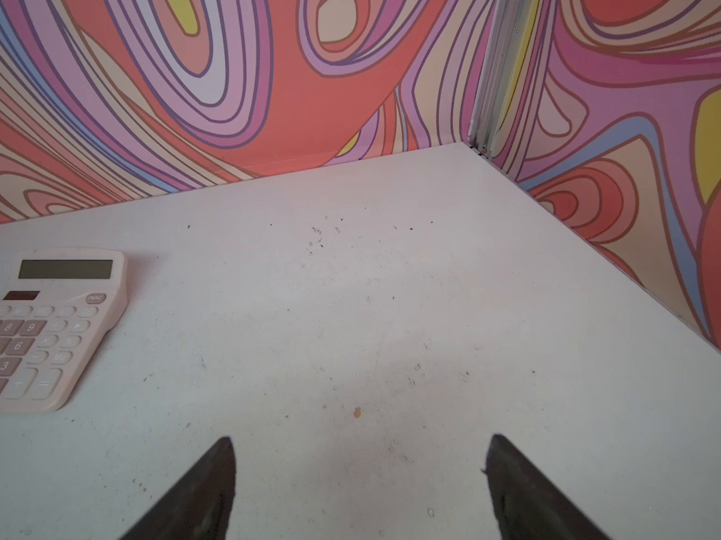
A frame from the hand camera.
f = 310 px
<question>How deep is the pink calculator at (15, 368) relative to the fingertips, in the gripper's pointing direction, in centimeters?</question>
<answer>14.0 centimeters</answer>
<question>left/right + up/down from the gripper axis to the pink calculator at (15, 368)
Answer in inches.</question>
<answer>left: 11.1 inches, down: 3.7 inches</answer>
